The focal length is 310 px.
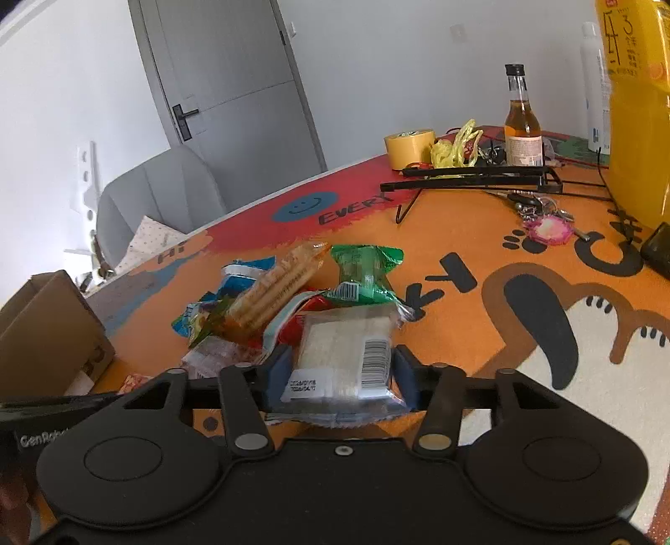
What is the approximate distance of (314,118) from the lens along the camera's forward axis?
1803 mm

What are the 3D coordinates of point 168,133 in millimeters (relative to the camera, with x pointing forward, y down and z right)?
(1490, -841, -1036)

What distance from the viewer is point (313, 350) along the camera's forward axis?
137 millimetres

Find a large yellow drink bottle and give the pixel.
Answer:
(637, 118)

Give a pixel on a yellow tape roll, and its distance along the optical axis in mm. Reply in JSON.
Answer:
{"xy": [411, 147], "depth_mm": 424}

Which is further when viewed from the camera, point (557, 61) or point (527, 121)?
point (557, 61)

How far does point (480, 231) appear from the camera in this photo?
261mm

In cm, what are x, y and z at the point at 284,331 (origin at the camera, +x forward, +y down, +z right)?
(18.8, 3.4, -3.7)

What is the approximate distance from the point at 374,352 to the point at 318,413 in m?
0.035

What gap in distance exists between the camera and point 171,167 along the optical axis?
0.920m

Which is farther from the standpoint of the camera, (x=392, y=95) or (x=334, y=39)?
(x=334, y=39)

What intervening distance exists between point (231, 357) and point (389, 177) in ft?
1.152

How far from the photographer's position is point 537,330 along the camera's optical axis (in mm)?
158

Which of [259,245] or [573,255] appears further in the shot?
[259,245]

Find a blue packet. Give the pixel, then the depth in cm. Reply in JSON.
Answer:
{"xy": [243, 273], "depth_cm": 25.5}

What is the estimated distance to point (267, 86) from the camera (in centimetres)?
163.1

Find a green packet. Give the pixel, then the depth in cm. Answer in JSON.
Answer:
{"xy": [364, 273], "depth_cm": 20.2}

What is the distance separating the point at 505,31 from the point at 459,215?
60.7 centimetres

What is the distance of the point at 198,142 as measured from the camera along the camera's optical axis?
1599 mm

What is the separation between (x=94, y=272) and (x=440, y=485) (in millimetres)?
2025

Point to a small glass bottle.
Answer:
[521, 126]

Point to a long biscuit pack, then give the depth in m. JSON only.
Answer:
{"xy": [277, 289], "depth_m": 0.213}

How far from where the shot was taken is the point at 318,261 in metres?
0.245
